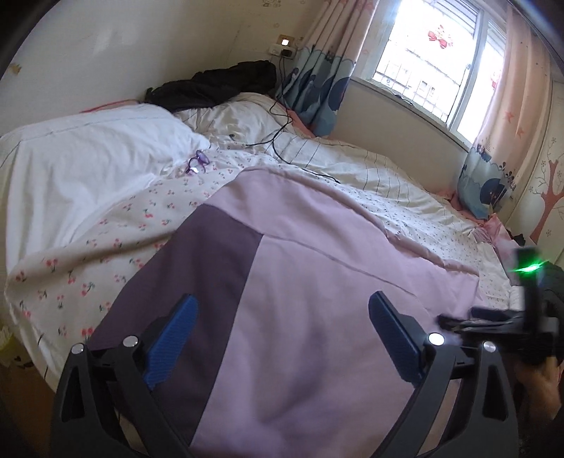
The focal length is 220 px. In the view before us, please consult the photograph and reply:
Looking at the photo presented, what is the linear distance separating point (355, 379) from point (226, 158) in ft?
1.952

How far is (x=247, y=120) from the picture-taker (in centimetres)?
73.5

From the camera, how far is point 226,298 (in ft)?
0.502

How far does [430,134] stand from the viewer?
965 mm

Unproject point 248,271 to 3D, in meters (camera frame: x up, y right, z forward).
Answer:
(-0.028, -0.028, 0.174)

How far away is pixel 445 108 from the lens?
0.973m

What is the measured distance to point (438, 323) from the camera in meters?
0.189

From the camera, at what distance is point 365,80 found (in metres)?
0.890

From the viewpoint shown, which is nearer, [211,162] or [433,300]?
[433,300]

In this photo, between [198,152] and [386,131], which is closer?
[198,152]

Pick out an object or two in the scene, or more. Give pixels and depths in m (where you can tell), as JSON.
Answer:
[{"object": "bed", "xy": [116, 226], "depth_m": 0.221}, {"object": "big purple garment", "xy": [317, 289], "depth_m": 0.178}, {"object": "white pillow", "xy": [92, 159]}]

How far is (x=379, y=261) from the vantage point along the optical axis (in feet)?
0.752

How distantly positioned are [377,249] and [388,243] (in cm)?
4.7

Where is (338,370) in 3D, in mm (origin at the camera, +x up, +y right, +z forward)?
(-95, 40, 130)

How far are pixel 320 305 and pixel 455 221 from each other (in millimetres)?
1041

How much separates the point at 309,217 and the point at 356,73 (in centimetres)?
113.4

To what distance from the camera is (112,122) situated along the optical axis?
287 millimetres

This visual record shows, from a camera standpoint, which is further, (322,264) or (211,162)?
(211,162)
